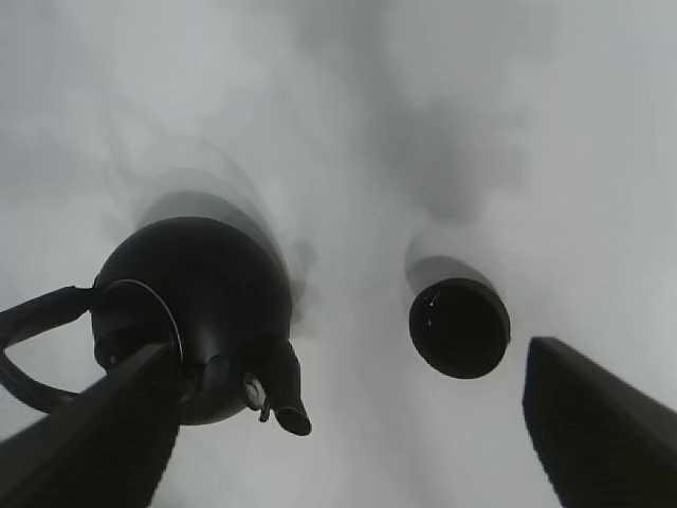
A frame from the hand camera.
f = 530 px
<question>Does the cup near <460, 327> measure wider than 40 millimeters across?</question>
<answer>Yes.</answer>
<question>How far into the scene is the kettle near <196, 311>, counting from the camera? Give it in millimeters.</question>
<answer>292 millimeters.</answer>
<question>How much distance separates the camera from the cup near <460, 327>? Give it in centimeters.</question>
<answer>31.2 centimeters.</answer>
